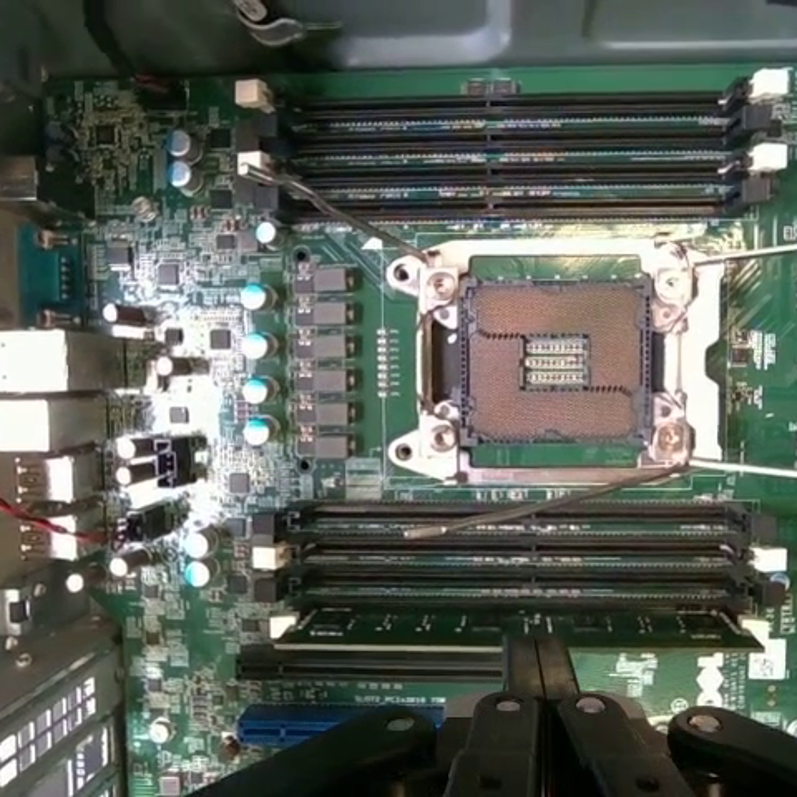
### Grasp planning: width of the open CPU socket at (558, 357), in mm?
Best guess: 87 mm.

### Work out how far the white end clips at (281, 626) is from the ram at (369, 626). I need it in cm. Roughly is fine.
Just about 3 cm.

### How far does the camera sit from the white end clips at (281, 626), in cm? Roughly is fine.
About 19 cm.

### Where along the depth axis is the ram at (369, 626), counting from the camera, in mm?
194 mm, roughly.

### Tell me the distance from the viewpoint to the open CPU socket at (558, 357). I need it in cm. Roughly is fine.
Roughly 21 cm.

